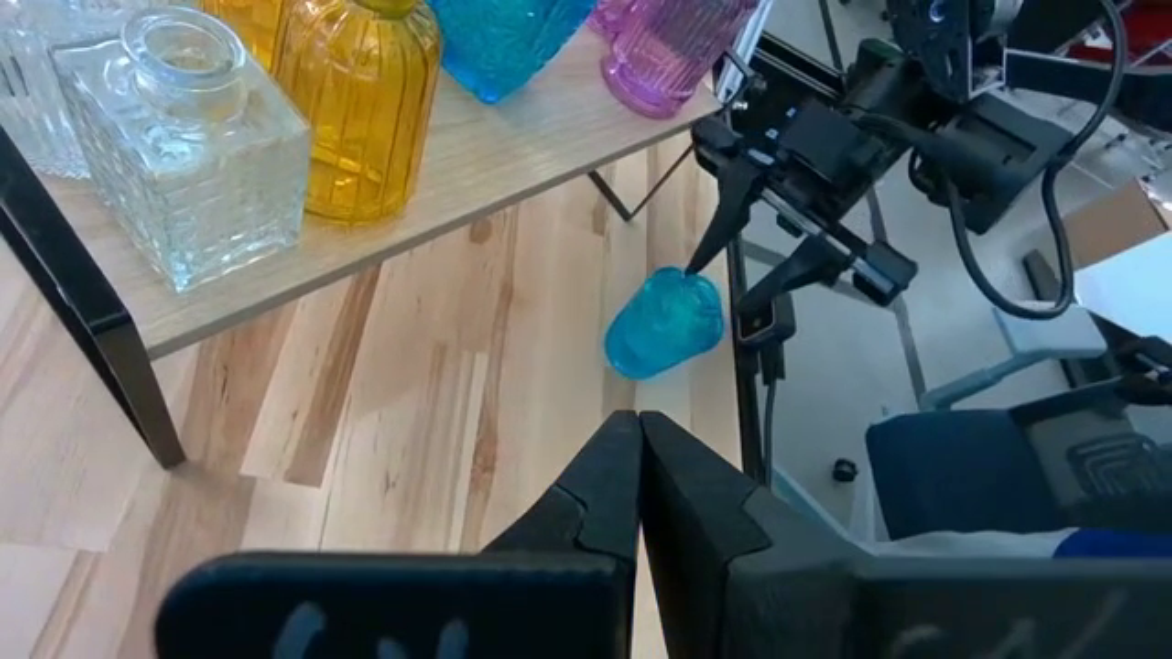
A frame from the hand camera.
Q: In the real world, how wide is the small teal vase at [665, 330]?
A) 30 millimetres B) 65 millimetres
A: B
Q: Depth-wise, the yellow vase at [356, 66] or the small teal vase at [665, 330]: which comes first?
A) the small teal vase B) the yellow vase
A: B
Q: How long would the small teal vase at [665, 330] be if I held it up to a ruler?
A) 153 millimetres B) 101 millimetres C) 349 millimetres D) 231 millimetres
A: B
